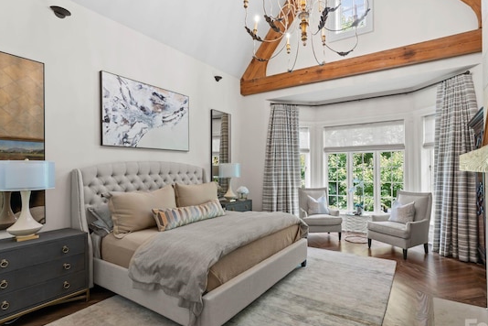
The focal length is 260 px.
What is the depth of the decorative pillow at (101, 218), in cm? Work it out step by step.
Edges: (101, 203), (101, 237)
Physical span ≈ 36.6 cm
Apparent span = 237 - 203 = 34 px
Distance = focal length · physical span / apparent span = 260 · 36.6 / 34 = 279.9 cm
